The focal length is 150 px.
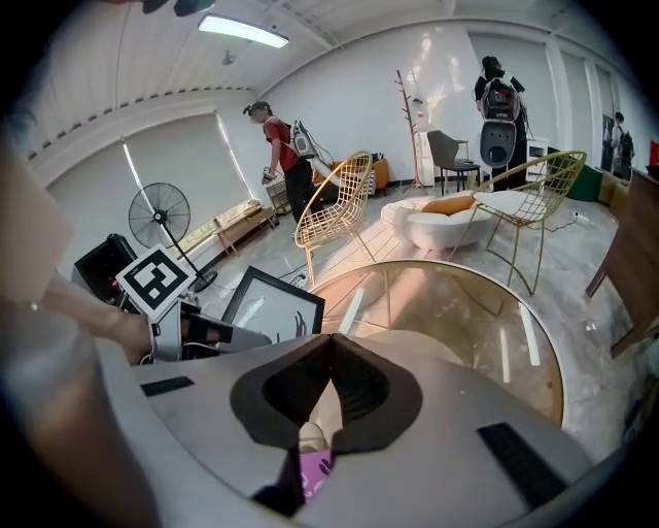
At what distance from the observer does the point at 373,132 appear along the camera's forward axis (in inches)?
86.69

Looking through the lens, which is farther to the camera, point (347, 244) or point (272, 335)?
point (347, 244)

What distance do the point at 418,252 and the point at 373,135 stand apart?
7.784 feet

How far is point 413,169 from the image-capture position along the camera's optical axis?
2.27 meters

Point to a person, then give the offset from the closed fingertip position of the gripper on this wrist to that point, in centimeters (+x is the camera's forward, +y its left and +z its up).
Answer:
(279, 143), offset (117.2, 48.3, 115.2)

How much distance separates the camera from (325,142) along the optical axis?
2662 mm

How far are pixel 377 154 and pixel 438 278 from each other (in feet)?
8.17

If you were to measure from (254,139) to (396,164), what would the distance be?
9.638 ft

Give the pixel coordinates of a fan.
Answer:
(161, 218)

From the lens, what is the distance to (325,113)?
2293mm

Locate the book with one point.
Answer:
(314, 472)

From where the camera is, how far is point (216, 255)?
228.6cm

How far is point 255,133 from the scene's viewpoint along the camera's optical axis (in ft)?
8.77

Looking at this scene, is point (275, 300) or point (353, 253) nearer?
point (275, 300)

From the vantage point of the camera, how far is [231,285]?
155.8 centimetres

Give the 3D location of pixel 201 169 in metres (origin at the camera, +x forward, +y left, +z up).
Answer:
(2.041, 2.243, 1.527)

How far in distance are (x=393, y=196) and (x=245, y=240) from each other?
8.747 feet

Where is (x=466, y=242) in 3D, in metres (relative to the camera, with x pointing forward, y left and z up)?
(0.760, -0.823, 0.087)

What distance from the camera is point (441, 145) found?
118.3 cm

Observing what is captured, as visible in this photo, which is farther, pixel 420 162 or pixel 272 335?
pixel 420 162
